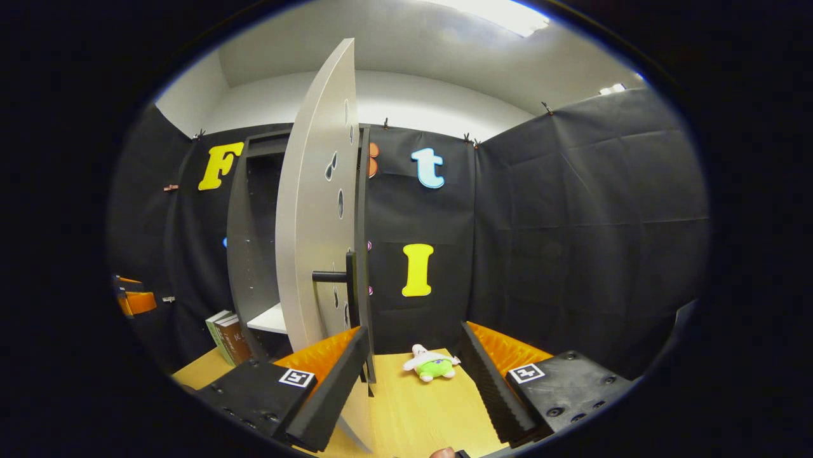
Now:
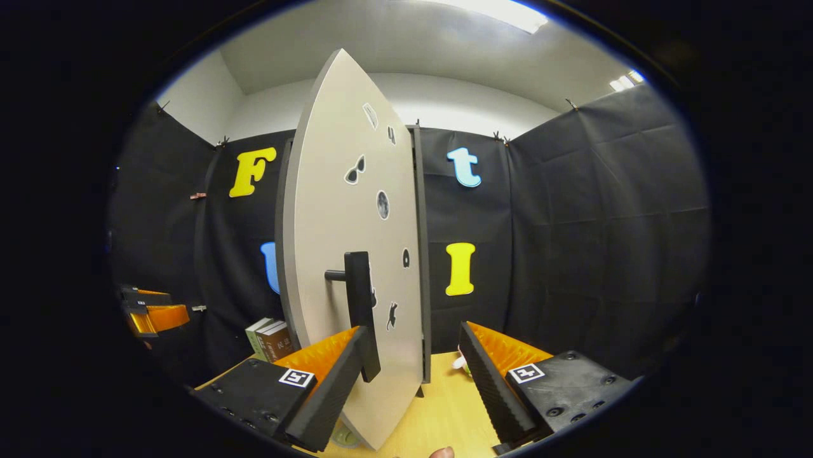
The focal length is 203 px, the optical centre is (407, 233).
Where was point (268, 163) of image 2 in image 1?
[236, 157]
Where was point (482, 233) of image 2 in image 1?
[442, 235]
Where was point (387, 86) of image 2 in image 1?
[362, 84]
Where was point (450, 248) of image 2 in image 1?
[407, 249]
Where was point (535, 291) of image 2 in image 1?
[494, 295]
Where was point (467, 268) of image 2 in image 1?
[424, 270]
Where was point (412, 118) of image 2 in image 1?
[380, 117]
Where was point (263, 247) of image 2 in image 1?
[224, 240]
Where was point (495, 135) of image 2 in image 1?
[465, 136]
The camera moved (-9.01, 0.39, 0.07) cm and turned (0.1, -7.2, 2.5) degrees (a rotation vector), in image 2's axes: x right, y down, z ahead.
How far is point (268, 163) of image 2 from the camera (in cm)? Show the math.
Same point in image 1: (236, 157)
Lens distortion: too large to triangulate
Estimated depth: about 73.9 cm
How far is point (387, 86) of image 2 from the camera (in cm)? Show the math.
Same point in image 1: (362, 84)
Lens distortion: too large to triangulate
Estimated depth: about 111.8 cm
